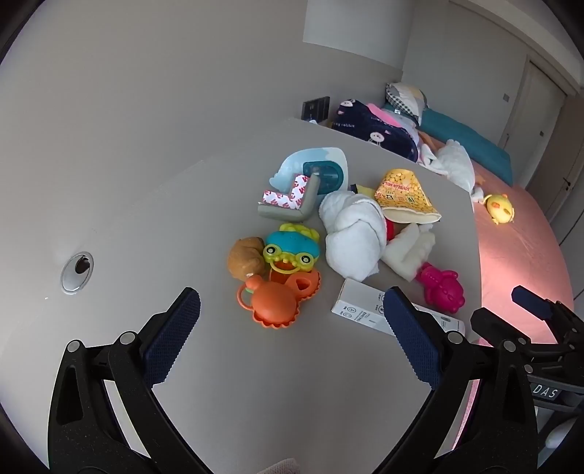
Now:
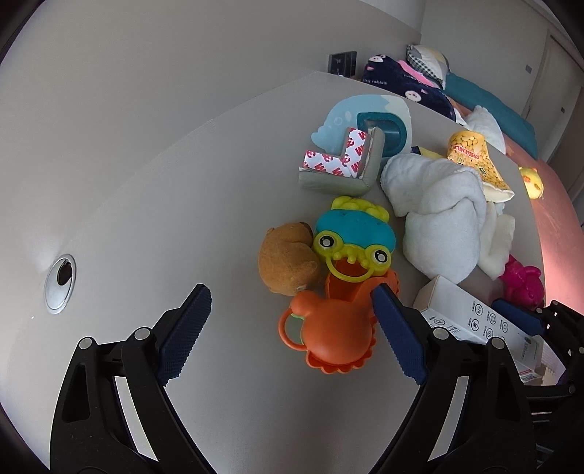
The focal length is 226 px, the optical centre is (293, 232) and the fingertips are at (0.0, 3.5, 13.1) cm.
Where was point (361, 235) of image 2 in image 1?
[293, 246]
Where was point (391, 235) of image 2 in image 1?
[315, 247]
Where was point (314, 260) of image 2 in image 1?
[258, 258]
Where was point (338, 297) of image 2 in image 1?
[275, 280]
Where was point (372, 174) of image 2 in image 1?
[308, 206]
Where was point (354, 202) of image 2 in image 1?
[293, 226]
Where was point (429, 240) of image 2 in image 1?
[336, 249]
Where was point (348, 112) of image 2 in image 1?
[296, 162]
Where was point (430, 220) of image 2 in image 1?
[335, 235]
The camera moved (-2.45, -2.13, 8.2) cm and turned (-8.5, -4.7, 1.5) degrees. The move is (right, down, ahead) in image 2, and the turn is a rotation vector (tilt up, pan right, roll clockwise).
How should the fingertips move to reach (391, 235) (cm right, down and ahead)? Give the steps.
Same point in image 1: (315, 247)
Lens distortion: too large to triangulate
Depth by eye ~ 13.6 cm
Right of the camera ~ 6.3 cm
Down from the camera ~ 0.2 cm
From the fingertips = (right, down, depth) - fingertips = (6.3, 0.2, 13.6) - (0.0, 3.5, 13.1) = (6.3, -3.3, 0.5) cm
Would closing now pinch that exact spot? no
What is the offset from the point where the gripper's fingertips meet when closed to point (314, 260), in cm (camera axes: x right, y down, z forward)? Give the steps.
Same point in image 1: (258, 258)
Lens distortion: small
Without the rotation = (258, 258) rotated by (8.5, 4.7, -1.5) degrees = (277, 225)
Shift in x = 277 - 314 = -37 px
Pixels from centre = 277 - 293 = -16 px
Depth = (focal length * move right - pixels from centre * move ahead) / shift = (226 * (-2.45) - (-16) * 8.2) / (-37) = (-553.7 - (-131.2)) / (-37) = -422.5 / (-37) = 11.4 cm
Right of the camera = (x - centre x) * depth / focal length = (314 - 293) * 11.4 / 226 = 1.1 cm
Down from the camera = (y - centre y) * depth / focal length = (260 - 232) * 11.4 / 226 = 1.4 cm
From the fingertips = (right, down, depth) - fingertips = (1.1, 1.4, 11.4) - (0.0, 3.5, 13.1) = (1.1, -2.1, -1.7) cm
Would closing now pinch that exact spot? no
